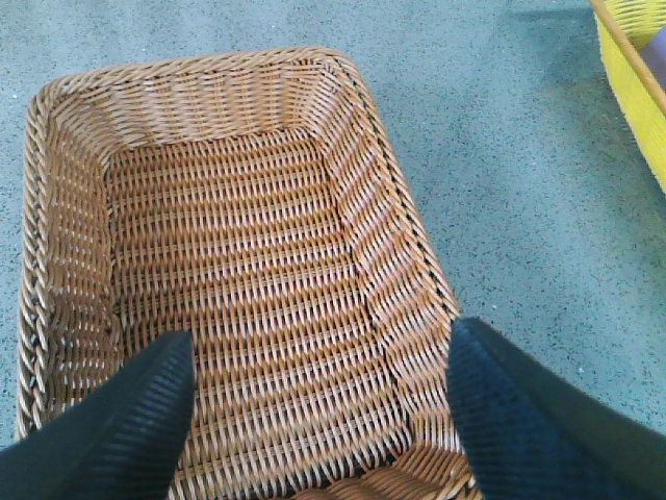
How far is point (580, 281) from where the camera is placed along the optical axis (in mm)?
400

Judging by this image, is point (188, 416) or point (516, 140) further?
point (516, 140)

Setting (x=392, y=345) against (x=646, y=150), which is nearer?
(x=392, y=345)

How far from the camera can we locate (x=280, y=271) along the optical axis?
37.1 centimetres

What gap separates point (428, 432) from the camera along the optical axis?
30.7 centimetres

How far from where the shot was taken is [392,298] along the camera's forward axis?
34.4 centimetres

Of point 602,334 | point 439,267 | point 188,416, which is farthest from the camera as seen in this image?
point 602,334

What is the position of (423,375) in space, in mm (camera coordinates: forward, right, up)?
(317, 55, -92)

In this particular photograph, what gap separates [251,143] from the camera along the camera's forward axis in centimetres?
42.7

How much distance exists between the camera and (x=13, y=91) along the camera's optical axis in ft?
1.50

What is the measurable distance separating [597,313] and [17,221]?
17.47 inches

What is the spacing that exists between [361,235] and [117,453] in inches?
12.01

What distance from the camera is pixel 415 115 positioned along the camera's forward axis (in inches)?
18.94

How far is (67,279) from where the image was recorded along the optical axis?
0.31 metres

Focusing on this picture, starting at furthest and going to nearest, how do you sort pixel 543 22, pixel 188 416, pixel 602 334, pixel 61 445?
pixel 543 22 → pixel 602 334 → pixel 188 416 → pixel 61 445

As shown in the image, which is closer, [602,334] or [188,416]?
[188,416]

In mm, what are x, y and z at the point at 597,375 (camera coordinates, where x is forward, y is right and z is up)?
(367, 188, -106)

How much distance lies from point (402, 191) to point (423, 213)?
0.07 meters

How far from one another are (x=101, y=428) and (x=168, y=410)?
0.02 meters

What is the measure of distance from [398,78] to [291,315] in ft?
0.90

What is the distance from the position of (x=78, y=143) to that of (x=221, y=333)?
7.16 inches

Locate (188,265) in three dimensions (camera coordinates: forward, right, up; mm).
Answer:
(367, -104, -27)

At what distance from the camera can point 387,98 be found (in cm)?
49.0
